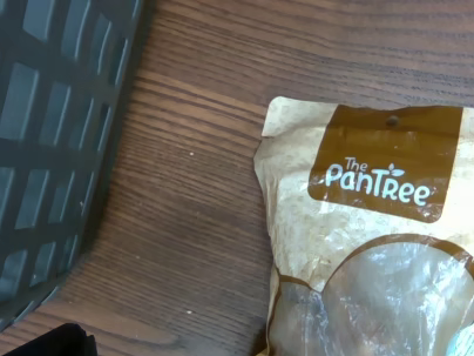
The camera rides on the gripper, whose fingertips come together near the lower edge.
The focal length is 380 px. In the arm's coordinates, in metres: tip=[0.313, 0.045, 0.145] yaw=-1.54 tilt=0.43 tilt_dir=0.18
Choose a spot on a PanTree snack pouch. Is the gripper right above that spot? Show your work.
PanTree snack pouch: pixel (408, 189)
Where the gripper would land: (285, 268)
Offset right in the image ~ 0.062 m
Offset up in the image ~ 0.042 m
Image right, in the arm's axes = (cos(yaw), sin(yaw)) = (cos(-1.54), sin(-1.54)) = (0.031, -1.000)
Image up, in the arm's axes = (-sin(yaw), cos(yaw)) = (1.000, 0.031)
Move = offset right * image right + offset up * image up = 0.062 * (0.031, -1.000) + 0.042 * (1.000, 0.031) = (0.044, -0.061) m
New position = tip + move = (0.313, 0.045) + (0.044, -0.061) = (0.357, -0.016) m
Distance to move = sqrt(0.044**2 + (-0.061)**2) = 0.075 m
Lined up (within 0.02 m)? 0.075 >= 0.02, so no
